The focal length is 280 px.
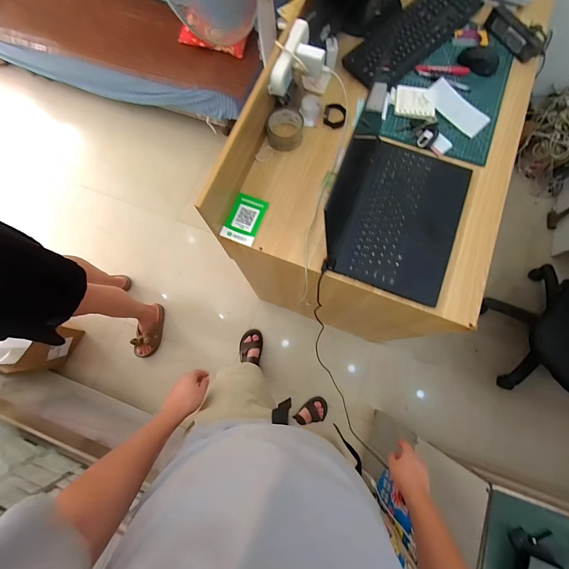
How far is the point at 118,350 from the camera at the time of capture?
138.2 cm

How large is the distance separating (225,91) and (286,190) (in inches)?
36.94

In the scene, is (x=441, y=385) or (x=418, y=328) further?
(x=441, y=385)

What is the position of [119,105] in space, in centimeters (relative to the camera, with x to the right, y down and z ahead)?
(-98.6, -107.1, 166.2)

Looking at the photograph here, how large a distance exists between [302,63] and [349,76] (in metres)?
0.18

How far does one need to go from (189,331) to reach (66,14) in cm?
186.2

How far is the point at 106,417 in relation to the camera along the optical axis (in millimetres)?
1276

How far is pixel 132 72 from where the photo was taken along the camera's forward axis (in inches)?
54.35

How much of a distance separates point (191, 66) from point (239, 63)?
0.24m

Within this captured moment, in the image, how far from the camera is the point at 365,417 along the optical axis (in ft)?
4.07

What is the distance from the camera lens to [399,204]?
639 millimetres

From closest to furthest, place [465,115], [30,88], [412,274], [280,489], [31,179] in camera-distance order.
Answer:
[280,489] → [412,274] → [465,115] → [31,179] → [30,88]

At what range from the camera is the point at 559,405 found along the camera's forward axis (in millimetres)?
1153

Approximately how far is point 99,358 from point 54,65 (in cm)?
159.5

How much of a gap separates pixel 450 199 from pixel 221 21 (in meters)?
1.28

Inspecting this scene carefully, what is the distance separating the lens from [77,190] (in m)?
1.46

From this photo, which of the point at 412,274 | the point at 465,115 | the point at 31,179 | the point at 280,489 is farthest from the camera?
the point at 31,179

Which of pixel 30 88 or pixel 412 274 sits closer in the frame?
pixel 412 274

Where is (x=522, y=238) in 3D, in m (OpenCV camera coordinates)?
(1.244, -0.241, 1.456)

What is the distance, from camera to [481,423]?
4.063 ft

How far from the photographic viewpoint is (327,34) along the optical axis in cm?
68.9

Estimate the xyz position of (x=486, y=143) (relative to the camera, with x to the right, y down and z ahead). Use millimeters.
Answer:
(497, -346, 685)

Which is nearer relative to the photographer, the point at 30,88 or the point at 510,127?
the point at 510,127
